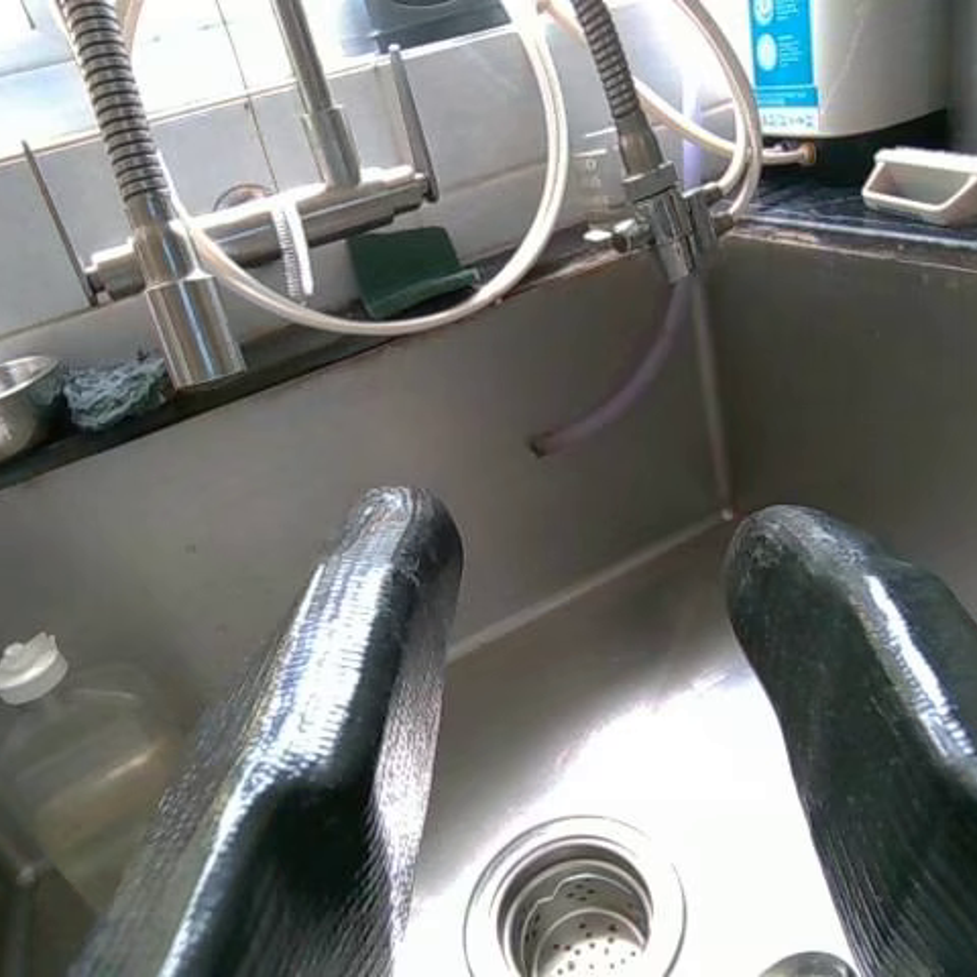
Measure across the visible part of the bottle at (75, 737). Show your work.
Actual size ≈ 8.9 cm
Endpoints: (30, 834), (109, 667)
Apparent size = √((109 − 30)² + (834 − 667)²) = 185 px
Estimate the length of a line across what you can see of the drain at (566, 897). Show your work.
Actual size ≈ 10.6 cm
Endpoints: (473, 897), (680, 897)
Apparent size = 680 − 473 = 207 px
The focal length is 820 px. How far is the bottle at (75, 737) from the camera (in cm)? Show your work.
Depth = focal length × actual size ÷ apparent size = 820 × 8.9 ÷ 185 = 39.4 cm
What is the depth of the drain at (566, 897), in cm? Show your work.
Depth = focal length × actual size ÷ apparent size = 820 × 10.6 ÷ 207 = 42.0 cm
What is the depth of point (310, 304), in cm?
47.3
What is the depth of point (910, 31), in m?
0.446
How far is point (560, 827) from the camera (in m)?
0.441
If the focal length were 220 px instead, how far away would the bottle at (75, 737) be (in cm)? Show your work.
Depth = focal length × actual size ÷ apparent size = 220 × 8.9 ÷ 185 = 10.6 cm
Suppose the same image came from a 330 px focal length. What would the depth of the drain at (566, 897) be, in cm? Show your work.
Depth = focal length × actual size ÷ apparent size = 330 × 10.6 ÷ 207 = 16.9 cm
